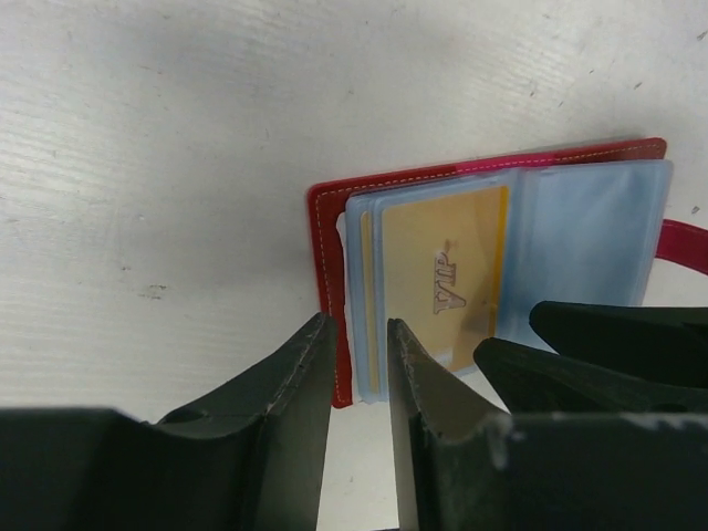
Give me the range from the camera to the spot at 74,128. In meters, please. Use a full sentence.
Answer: From the viewpoint of this photo, the spot at 74,128 is 0.142 m away.
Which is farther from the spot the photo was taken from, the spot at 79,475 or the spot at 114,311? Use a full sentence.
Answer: Of the two, the spot at 79,475 and the spot at 114,311, the farther is the spot at 114,311.
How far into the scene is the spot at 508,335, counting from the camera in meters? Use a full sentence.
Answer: The camera is separated from the spot at 508,335 by 0.217 m.
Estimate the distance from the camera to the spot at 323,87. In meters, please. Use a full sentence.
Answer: From where the picture was taken, the spot at 323,87 is about 0.158 m away.
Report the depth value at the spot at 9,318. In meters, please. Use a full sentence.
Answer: The estimated depth of the spot at 9,318 from the camera is 0.161 m.
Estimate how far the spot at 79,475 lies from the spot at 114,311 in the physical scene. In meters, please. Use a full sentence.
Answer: A straight line from the spot at 114,311 to the spot at 79,475 would be 0.154 m long.
